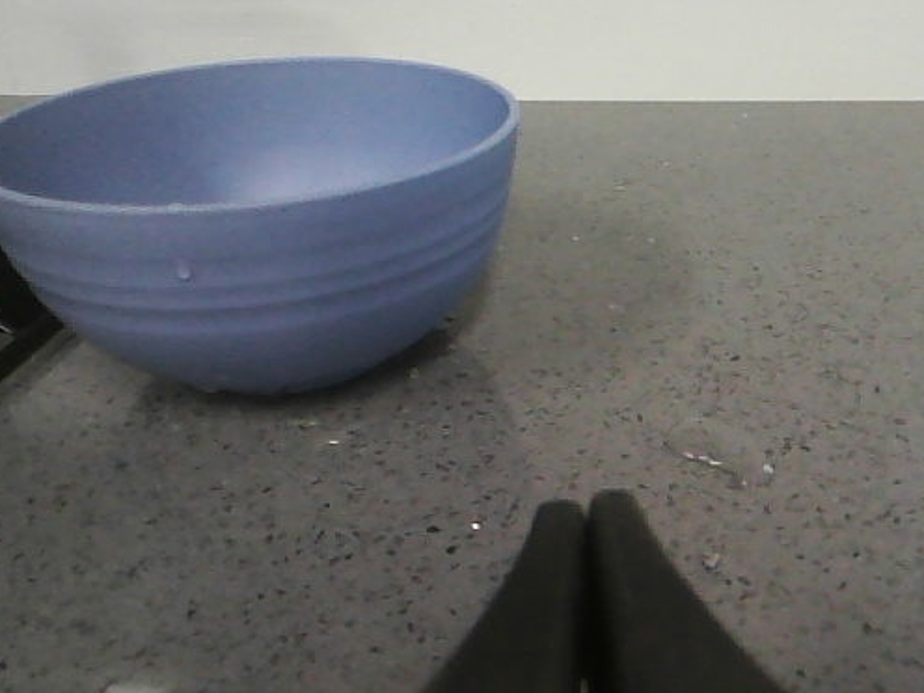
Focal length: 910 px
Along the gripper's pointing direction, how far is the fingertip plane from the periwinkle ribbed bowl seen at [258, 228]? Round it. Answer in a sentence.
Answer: Looking down the gripper's axis, the fingertips are behind the periwinkle ribbed bowl seen at [258, 228] by 10 cm.
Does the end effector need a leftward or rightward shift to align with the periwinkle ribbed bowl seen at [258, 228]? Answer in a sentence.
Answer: The side of the gripper that the periwinkle ribbed bowl seen at [258, 228] is on is the left.
